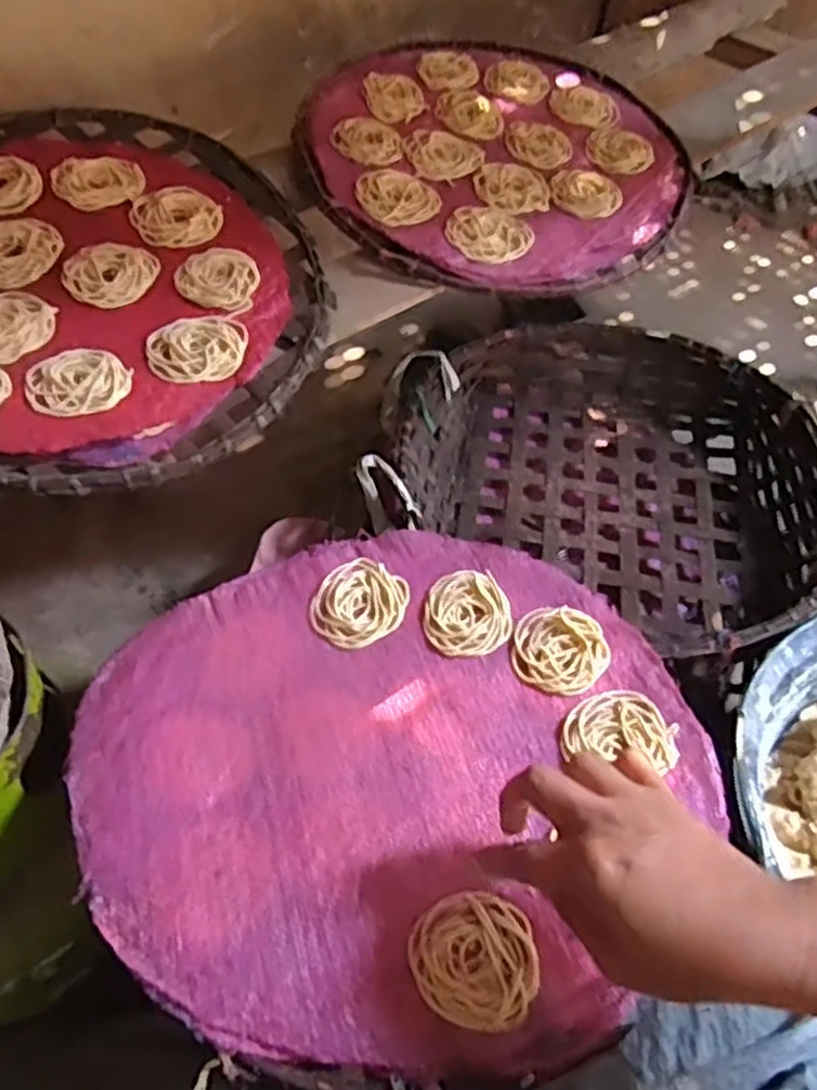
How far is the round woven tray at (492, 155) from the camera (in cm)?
78.5
